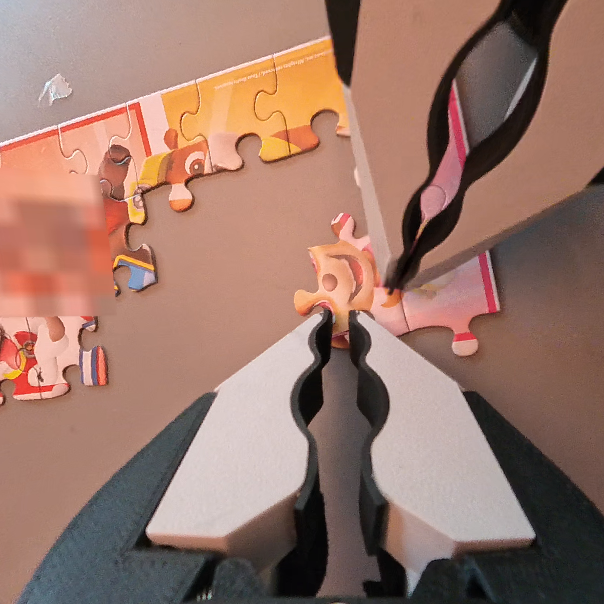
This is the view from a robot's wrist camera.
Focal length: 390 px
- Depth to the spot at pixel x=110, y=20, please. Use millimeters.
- 197 millimeters
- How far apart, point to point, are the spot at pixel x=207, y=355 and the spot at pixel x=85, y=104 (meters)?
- 0.122 meters
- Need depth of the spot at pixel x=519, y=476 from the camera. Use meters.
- 0.065 meters
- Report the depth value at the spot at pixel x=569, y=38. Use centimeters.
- 7.2 centimeters
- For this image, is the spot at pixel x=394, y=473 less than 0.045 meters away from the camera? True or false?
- False
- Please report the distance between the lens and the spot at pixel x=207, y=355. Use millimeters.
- 168 millimeters
